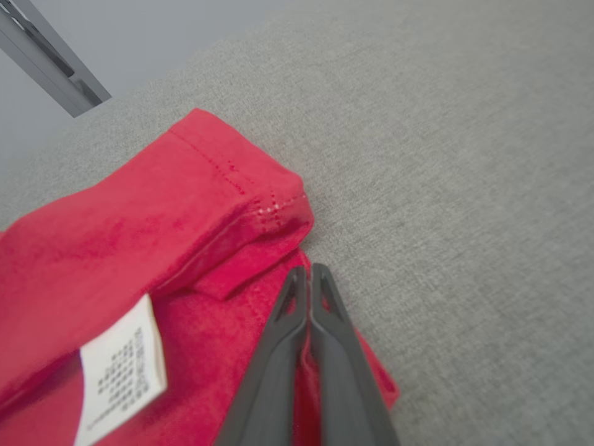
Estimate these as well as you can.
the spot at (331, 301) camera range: 8 centimetres
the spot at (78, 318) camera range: 9 centimetres
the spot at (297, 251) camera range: 10 centimetres
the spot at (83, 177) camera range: 17 centimetres
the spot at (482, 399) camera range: 7 centimetres
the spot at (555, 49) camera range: 13 centimetres
